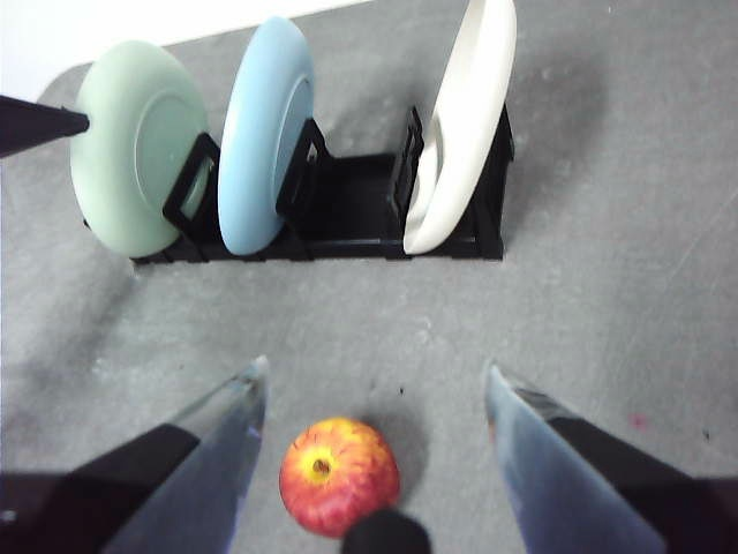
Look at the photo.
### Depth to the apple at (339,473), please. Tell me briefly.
Looking through the camera, the apple at (339,473) is about 30.8cm away.

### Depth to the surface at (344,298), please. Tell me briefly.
Looking through the camera, the surface at (344,298) is about 45.1cm away.

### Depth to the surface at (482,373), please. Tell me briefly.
Looking through the camera, the surface at (482,373) is about 37.5cm away.

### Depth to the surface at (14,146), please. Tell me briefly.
Looking through the camera, the surface at (14,146) is about 34.9cm away.

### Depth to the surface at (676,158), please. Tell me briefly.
Looking through the camera, the surface at (676,158) is about 40.7cm away.

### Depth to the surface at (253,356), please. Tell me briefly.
Looking through the camera, the surface at (253,356) is about 45.4cm away.

